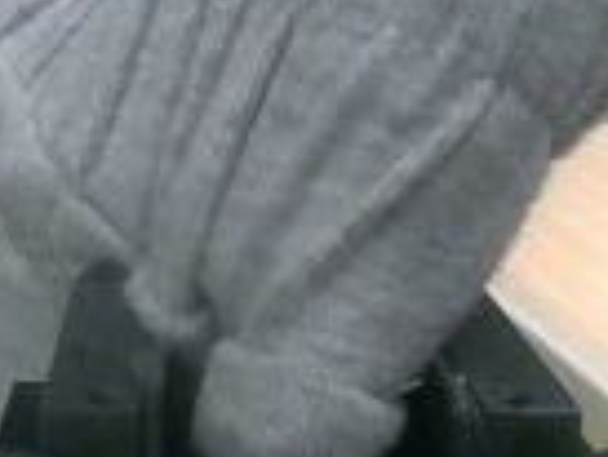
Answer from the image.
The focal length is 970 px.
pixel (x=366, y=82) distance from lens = 84 mm
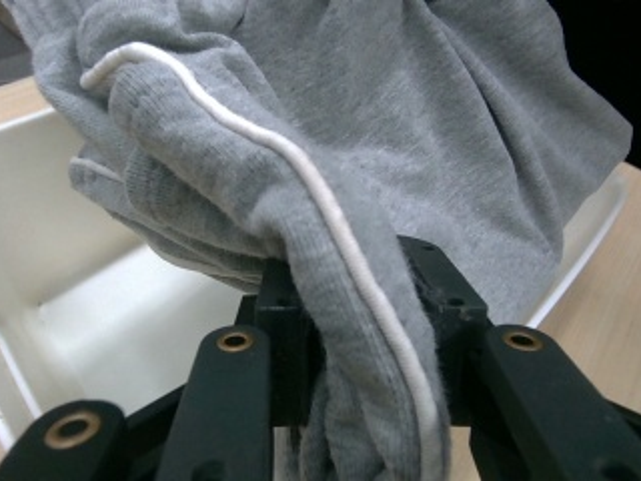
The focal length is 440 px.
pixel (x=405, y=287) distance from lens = 78 mm
